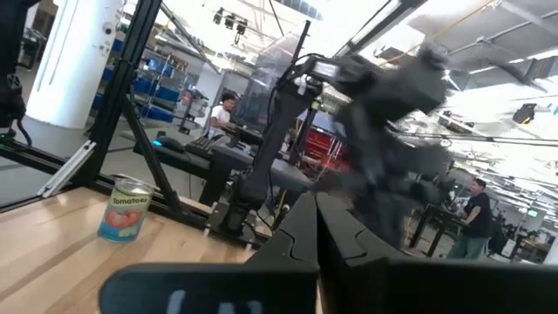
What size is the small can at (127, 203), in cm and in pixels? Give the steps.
Actual size ~ 11.3 cm
Opposite edges: (115, 241), (136, 180)
Size in the image = sqrt((136 - 115)**2 + (241 - 180)**2) = 65 px
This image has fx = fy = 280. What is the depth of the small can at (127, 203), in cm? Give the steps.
Distance from the camera = focal length * actual size / size in the image = 280 * 11.3 / 65 = 48.7 cm
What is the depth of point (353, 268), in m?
0.060
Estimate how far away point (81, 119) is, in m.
3.451
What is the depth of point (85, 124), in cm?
351.5
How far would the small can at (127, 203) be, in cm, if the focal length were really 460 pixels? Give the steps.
Distance from the camera = focal length * actual size / size in the image = 460 * 11.3 / 65 = 80.0 cm
